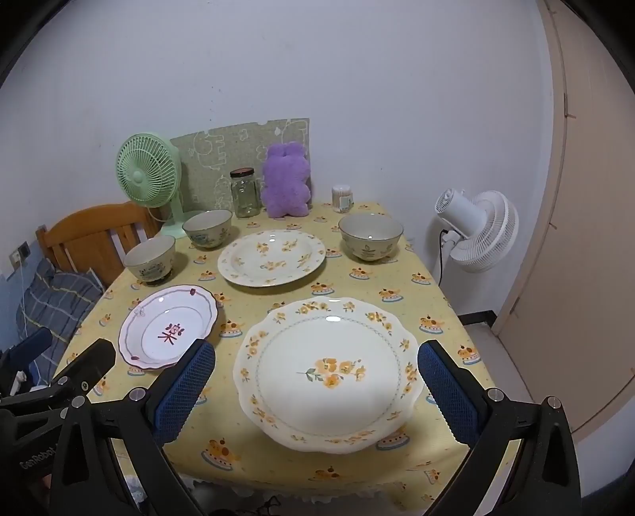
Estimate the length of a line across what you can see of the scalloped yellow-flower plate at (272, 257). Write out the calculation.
Real size ≈ 20.3 cm
Opposite edges: (217, 265), (325, 249)
Size in the image = √((325 - 217)² + (265 - 249)²) = 109 px
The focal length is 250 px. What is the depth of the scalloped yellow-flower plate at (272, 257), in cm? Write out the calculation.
Distance from the camera = focal length · real size / size in the image = 250 · 20.3 / 109 = 46.6 cm
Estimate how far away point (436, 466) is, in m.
0.166
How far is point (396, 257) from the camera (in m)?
0.488
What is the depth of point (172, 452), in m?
0.180
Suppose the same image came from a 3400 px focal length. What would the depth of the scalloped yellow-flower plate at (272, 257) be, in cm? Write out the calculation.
Distance from the camera = focal length · real size / size in the image = 3400 · 20.3 / 109 = 633.2 cm
